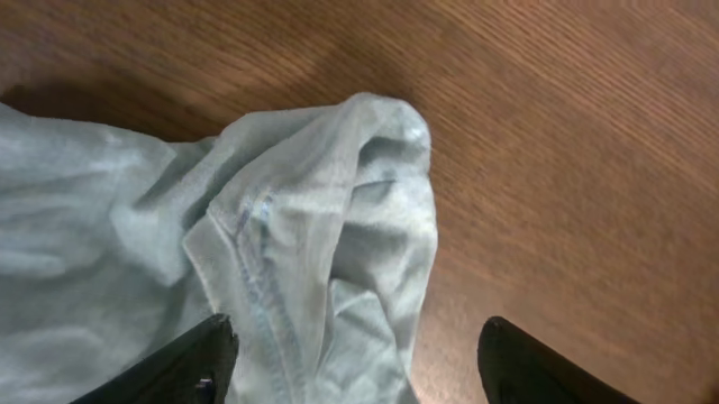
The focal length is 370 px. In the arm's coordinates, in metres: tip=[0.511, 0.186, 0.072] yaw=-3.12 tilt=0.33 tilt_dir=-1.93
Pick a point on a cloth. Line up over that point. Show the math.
Cloth: at (263, 223)
Going straight down, the gripper lands at: (339, 265)
Offset right in the picture: about -0.028 m
Offset up in the picture: about 0.023 m
Picture right, in the arm's axes = (cos(yaw), sin(yaw)) = (cos(-3.12), sin(-3.12)) = (-1.000, -0.022)
Picture up, in the arm's axes = (-sin(yaw), cos(yaw)) = (0.022, -1.000)
Move = offset right * picture right + offset up * picture up = -0.028 * (-1.000, -0.022) + 0.023 * (0.022, -1.000) = (0.029, -0.022) m
New position = tip + move = (0.511, 0.186) + (0.029, -0.022) = (0.540, 0.164) m
Length of the move = sqrt(0.029^2 + (-0.022)^2) = 0.036 m
Lined up before the move (within 0.02 m)? 0.036 >= 0.02, so no
